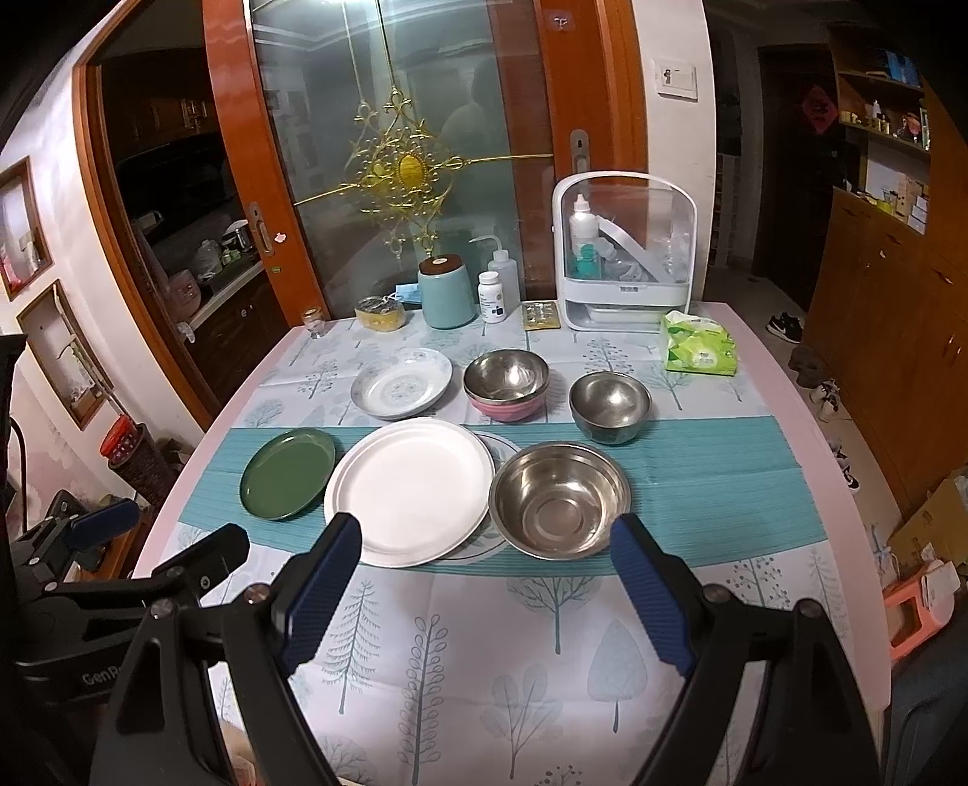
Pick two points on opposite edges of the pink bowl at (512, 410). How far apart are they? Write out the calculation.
Physical size ≈ 8.5 cm
Edge pixels: (478, 410), (541, 407)
Size in the image = √((541 - 478)² + (410 - 407)²) = 63 px
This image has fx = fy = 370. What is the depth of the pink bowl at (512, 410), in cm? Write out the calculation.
Depth = focal length × physical size / size in the image = 370 × 8.5 / 63 = 49.9 cm
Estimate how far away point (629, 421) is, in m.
0.457
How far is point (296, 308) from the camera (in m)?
0.891
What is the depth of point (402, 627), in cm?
33.7
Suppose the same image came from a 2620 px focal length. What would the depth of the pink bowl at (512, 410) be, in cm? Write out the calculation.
Depth = focal length × physical size / size in the image = 2620 × 8.5 / 63 = 353.5 cm
